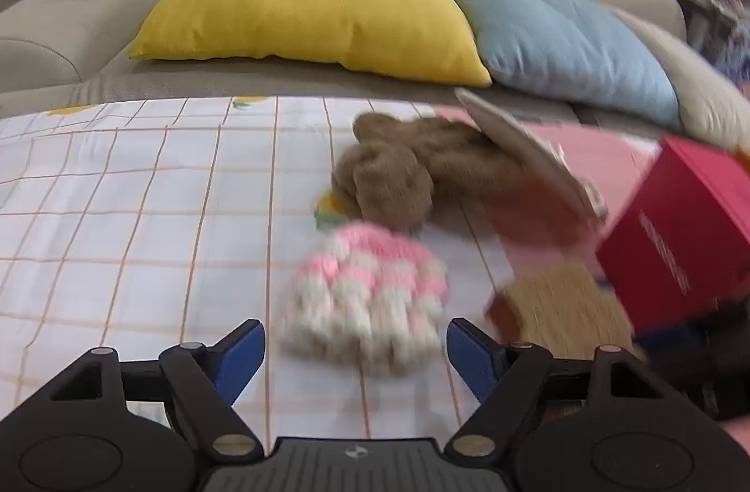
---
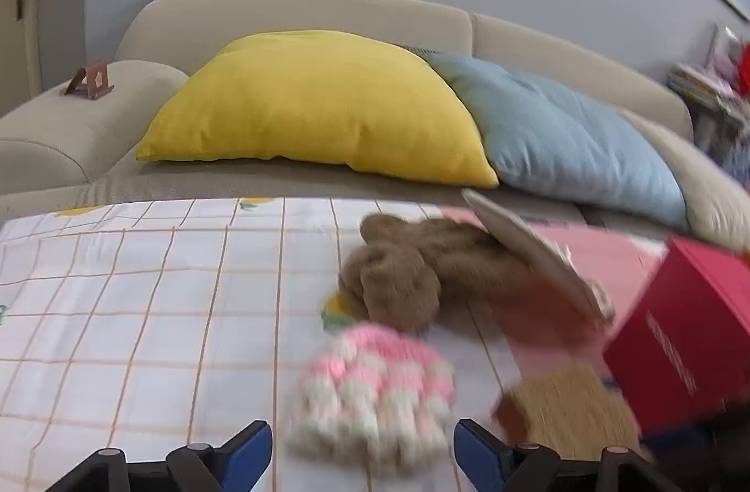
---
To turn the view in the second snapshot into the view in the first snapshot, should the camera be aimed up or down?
Down
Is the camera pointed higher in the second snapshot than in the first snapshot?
Yes
